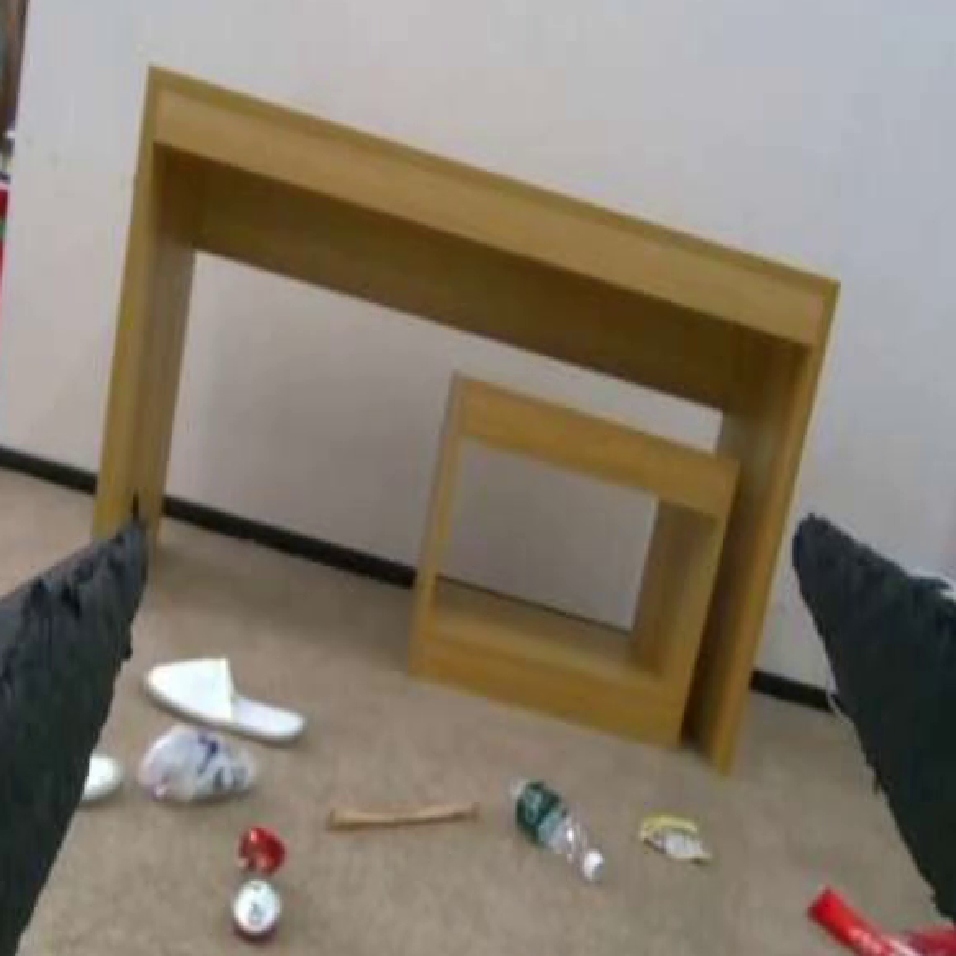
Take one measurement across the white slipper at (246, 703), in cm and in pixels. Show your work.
Actual span ≈ 24.0 cm
Edges: (151, 669), (304, 724)
Span in pixels = √((304 − 151)² + (724 − 669)²) = 163 px
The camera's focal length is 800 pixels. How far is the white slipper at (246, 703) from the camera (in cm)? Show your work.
Depth = focal length × actual span / span in pixels = 800 × 24.0 / 163 = 117.8 cm
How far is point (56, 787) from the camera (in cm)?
9.4
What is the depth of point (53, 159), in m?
2.005
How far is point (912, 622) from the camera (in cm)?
9.7
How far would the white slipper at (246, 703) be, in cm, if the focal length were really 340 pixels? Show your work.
Depth = focal length × actual span / span in pixels = 340 × 24.0 / 163 = 50.1 cm
